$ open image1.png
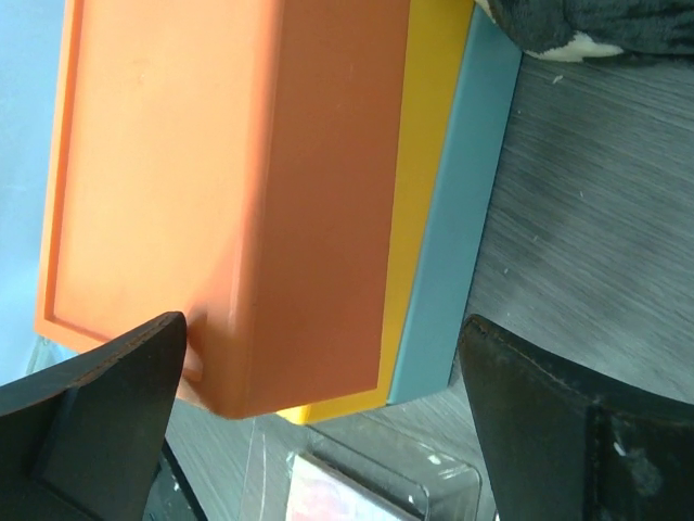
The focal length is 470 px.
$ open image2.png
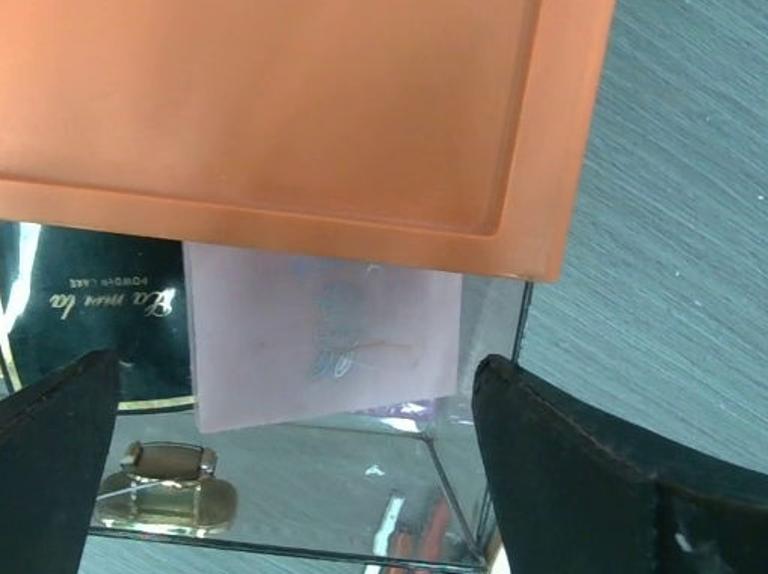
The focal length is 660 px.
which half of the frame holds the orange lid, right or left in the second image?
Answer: left
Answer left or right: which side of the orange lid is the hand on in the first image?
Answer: right
